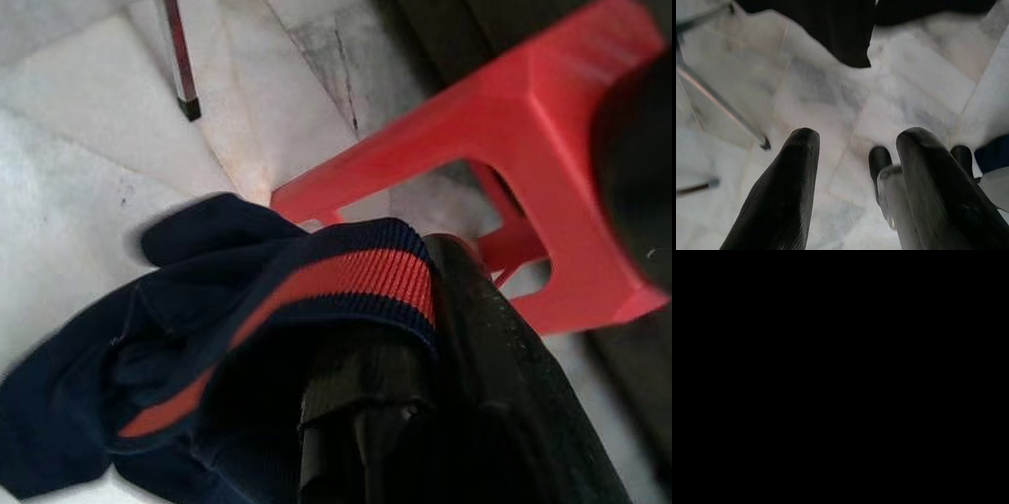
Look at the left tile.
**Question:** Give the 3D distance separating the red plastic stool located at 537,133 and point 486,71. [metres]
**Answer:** roughly 0.082 metres

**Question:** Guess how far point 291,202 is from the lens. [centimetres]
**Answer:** roughly 67.5 centimetres

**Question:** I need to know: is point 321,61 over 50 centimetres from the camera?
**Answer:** yes

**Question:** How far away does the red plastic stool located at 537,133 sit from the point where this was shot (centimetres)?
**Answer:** roughly 38.7 centimetres

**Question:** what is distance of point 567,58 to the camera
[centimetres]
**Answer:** roughly 40.9 centimetres

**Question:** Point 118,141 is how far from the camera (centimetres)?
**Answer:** roughly 63.8 centimetres

